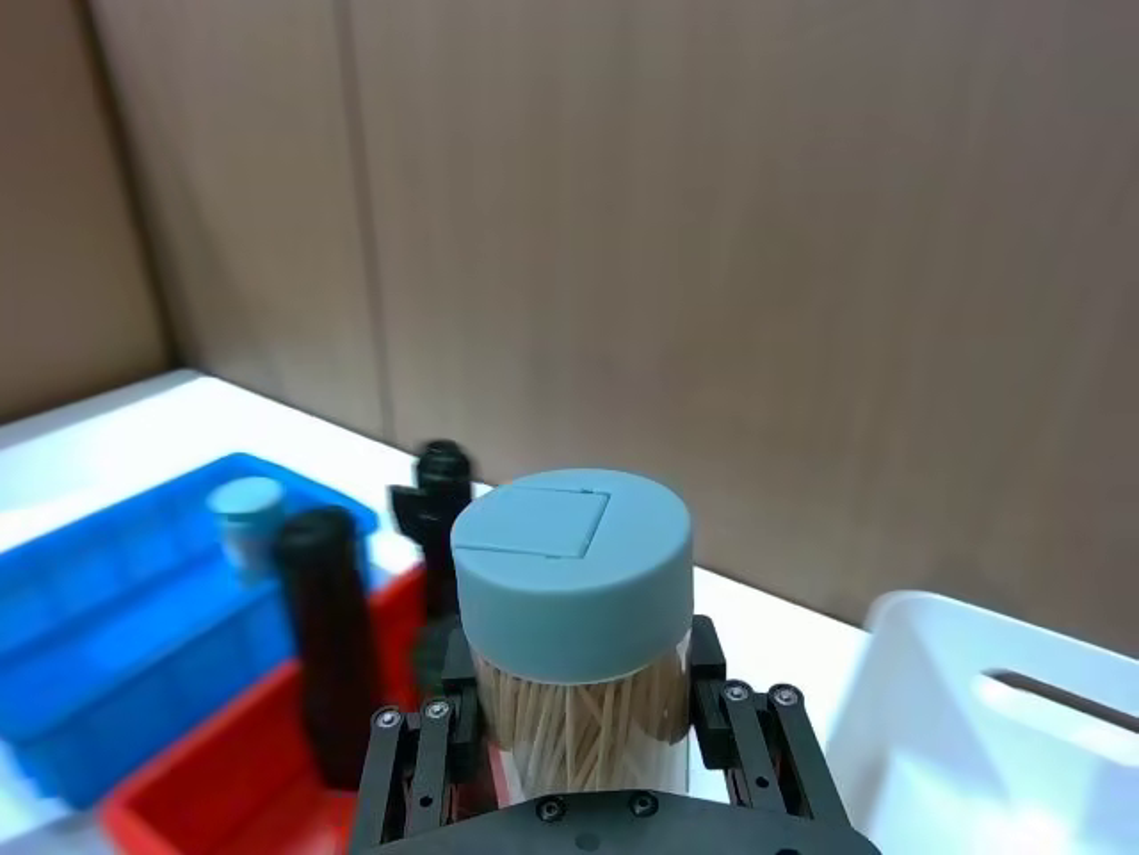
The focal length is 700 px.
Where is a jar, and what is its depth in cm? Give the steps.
Pixel: (572, 556)
Edge pixels: (469, 641), (689, 627)
Span in the image = sqrt((689 - 469)**2 + (641 - 627)**2) = 220 px
Real span ~ 4.0 cm
Depth = focal length * real span / span in the image = 700 * 4.0 / 220 = 12.7 cm
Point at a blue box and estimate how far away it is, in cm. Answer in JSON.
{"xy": [132, 631], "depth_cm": 49.1}
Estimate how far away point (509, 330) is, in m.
0.579
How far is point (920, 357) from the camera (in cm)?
40.3
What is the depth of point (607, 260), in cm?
50.2
